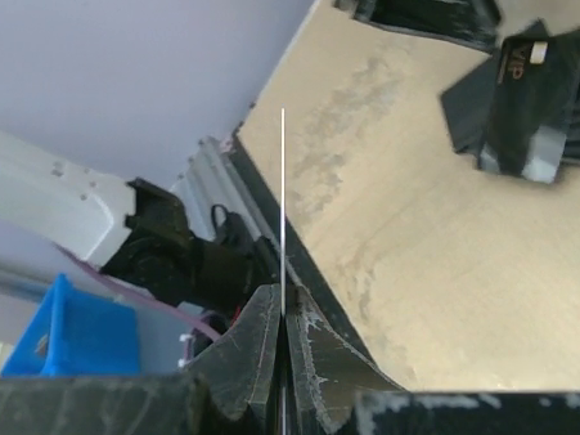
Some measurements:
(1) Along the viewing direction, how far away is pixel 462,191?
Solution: 38.4cm
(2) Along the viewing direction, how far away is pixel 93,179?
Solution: 44.9cm
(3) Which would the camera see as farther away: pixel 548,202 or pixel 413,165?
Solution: pixel 413,165
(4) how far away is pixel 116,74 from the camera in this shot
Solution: 69.9cm
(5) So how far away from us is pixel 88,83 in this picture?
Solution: 69.2cm
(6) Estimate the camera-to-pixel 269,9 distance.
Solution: 72.0cm
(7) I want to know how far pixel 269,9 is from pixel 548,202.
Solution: 50.6cm
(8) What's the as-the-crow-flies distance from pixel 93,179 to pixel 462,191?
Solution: 28.5cm
